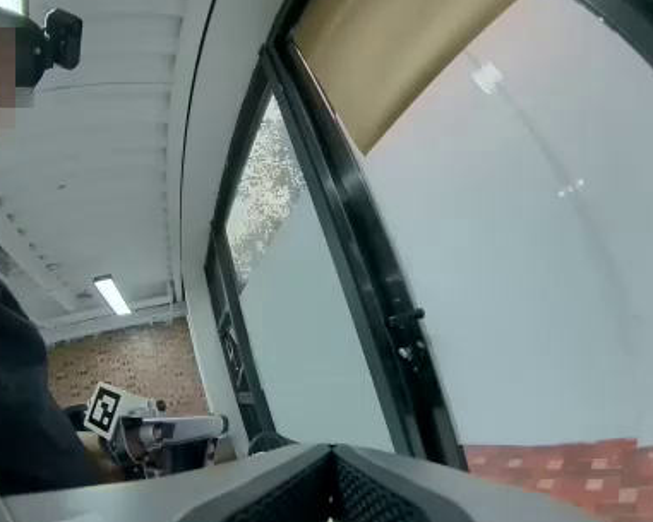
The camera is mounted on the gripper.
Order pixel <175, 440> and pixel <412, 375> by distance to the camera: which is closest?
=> That's pixel <175, 440>.
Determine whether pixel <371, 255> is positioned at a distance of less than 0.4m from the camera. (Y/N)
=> N
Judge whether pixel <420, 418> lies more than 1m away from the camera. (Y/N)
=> N
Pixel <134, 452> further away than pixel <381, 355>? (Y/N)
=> N
